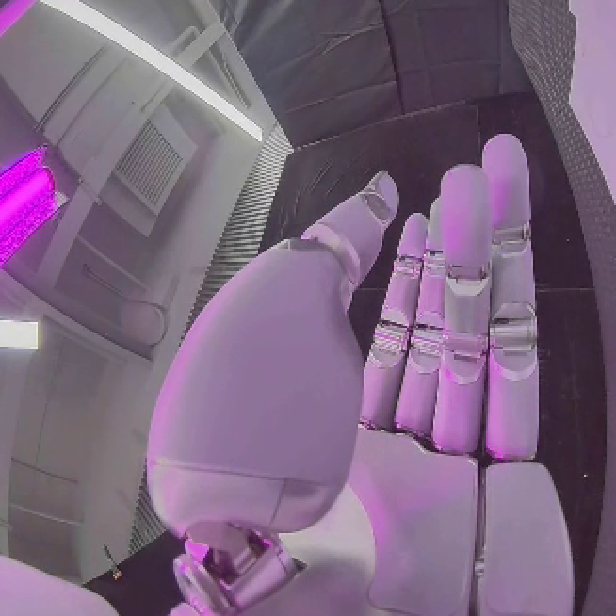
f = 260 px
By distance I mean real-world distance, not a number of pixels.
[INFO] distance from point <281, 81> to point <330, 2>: 0.45 metres
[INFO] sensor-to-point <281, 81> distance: 1.17 metres
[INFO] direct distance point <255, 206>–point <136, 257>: 0.98 metres
